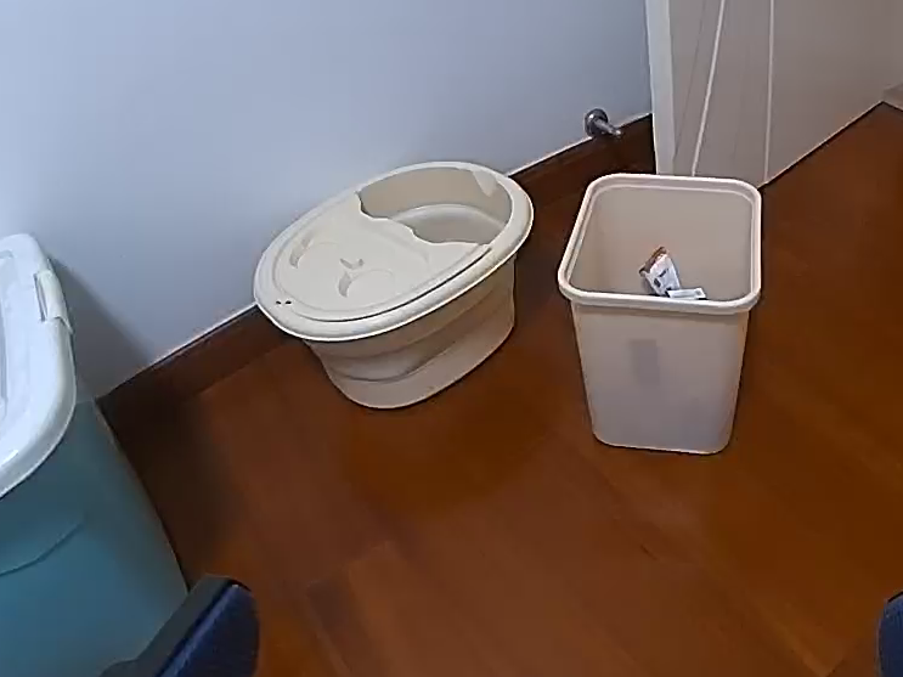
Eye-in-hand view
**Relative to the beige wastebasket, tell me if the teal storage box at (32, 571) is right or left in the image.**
Left

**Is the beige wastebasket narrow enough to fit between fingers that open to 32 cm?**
Yep

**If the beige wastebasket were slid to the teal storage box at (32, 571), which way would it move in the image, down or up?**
Down

